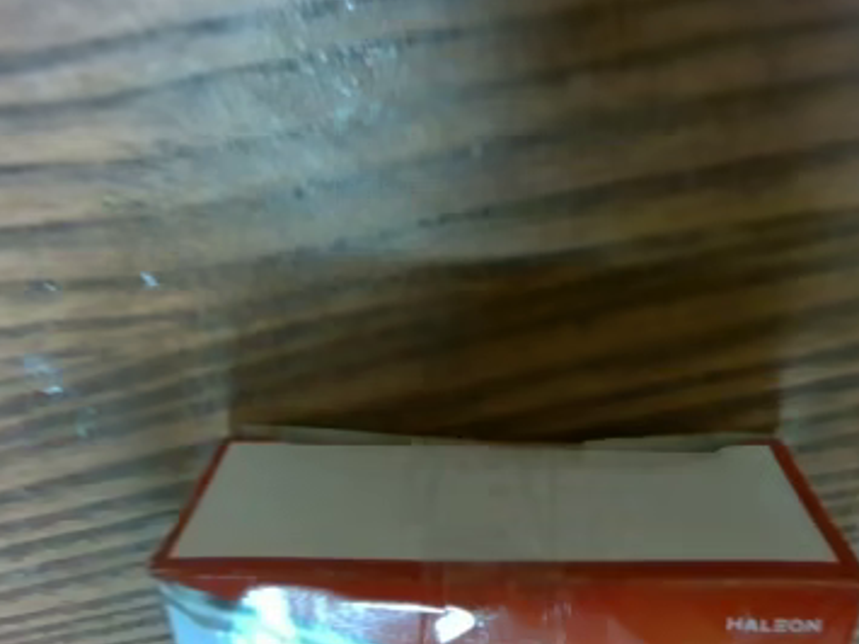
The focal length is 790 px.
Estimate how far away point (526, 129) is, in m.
0.081
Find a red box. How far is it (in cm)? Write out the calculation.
Pixel: (514, 635)
Opposite edges: (177, 642), (848, 642)
Span in the image = 848 − 177 = 671 px
Physical span ≈ 6.7 cm
Depth = focal length × physical span / span in the image = 790 × 6.7 / 671 = 7.9 cm
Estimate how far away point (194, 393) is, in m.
0.099
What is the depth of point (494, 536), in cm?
8.2
